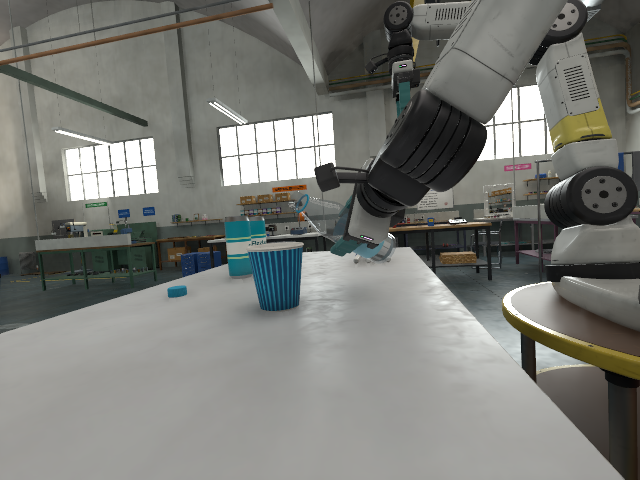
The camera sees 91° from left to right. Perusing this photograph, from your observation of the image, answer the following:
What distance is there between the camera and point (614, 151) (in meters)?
0.628

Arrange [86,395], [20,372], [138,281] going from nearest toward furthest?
[86,395] → [20,372] → [138,281]

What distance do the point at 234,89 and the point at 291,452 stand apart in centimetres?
1002.6

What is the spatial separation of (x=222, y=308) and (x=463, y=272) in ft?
18.912

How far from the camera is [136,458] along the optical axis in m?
0.170

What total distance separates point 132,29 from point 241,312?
12239mm

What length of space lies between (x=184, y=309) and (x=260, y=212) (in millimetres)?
8466

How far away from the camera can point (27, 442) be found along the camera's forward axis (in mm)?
190

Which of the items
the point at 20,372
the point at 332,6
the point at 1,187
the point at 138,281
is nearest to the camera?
the point at 20,372

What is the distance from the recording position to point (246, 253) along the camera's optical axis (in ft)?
2.388

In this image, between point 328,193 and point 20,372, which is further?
point 328,193

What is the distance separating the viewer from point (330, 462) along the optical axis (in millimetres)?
158

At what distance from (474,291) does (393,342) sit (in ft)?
14.528

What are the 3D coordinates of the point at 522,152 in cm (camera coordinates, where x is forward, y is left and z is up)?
(771.4, -499.3, 215.8)

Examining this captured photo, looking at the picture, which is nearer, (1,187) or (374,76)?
(374,76)

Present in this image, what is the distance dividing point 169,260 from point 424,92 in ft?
32.179

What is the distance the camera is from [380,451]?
0.534 feet

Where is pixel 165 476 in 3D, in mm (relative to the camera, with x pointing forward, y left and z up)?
(156, 77, -118)

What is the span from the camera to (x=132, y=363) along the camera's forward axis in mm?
295

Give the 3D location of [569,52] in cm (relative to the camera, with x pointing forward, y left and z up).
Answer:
(66.8, -53.3, 40.0)

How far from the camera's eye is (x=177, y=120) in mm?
9051

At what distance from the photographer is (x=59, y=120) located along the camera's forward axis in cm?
1006.4

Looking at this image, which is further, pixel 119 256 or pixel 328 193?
pixel 119 256
